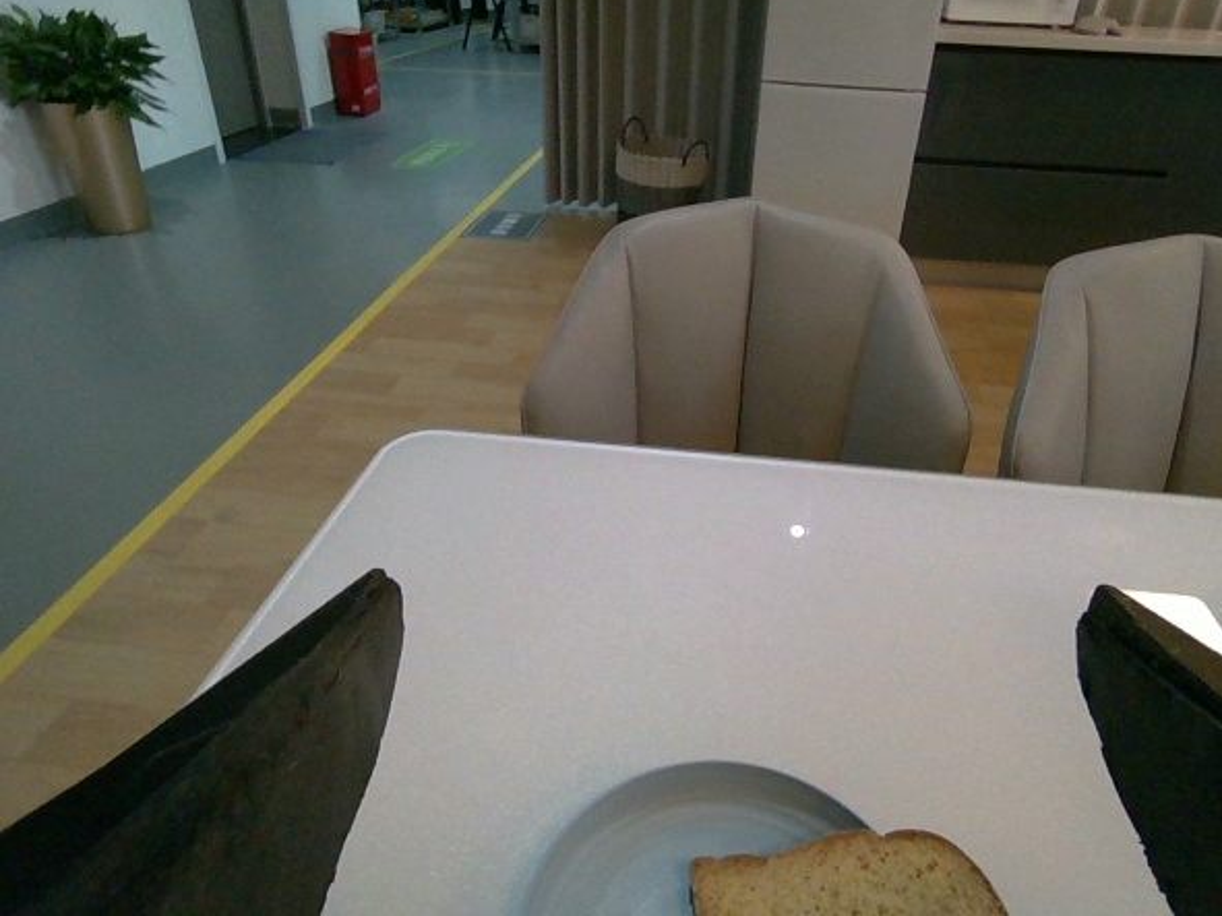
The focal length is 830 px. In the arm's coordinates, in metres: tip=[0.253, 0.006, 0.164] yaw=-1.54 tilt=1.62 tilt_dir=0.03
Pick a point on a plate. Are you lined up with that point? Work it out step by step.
Plate: pixel (619, 852)
Where the gripper would land if lowered vertically: below the picture
Offset right in the picture ≈ -0.021 m
Offset up in the picture ≈ 0.209 m
Picture right, in the arm's axes = (cos(yaw), sin(yaw)) = (cos(-1.54), sin(-1.54)) = (0.031, -1.000)
Picture up, in the arm's axes = (-sin(yaw), cos(yaw)) = (1.000, 0.031)
Move = offset right × picture right + offset up × picture up = -0.021 × (0.031, -1.000) + 0.209 × (1.000, 0.031) = (0.208, 0.027) m
New position = tip + move = (0.253, 0.006) + (0.208, 0.027) = (0.461, 0.033) m
Distance to move = √(0.208² + 0.027²) = 0.210 m
Lined up (within 0.02 m)? 0.210 ≥ 0.02, so no
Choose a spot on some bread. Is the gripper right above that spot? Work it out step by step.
Bread: pixel (848, 877)
Where the gripper would land if lowered vertically: below the picture
Offset right in the picture ≈ 0.092 m
Offset up in the picture ≈ 0.174 m
Picture right, in the arm's axes = (cos(yaw), sin(yaw)) = (cos(-1.54), sin(-1.54)) = (0.031, -1.000)
Picture up, in the arm's axes = (-sin(yaw), cos(yaw)) = (1.000, 0.031)
Move = offset right × picture right + offset up × picture up = 0.092 × (0.031, -1.000) + 0.174 × (1.000, 0.031) = (0.177, -0.087) m
New position = tip + move = (0.253, 0.006) + (0.177, -0.087) = (0.430, -0.081) m
Distance to move = √(0.177² + (-0.087)²) = 0.197 m
Lined up (within 0.02 m)? 0.197 ≥ 0.02, so no
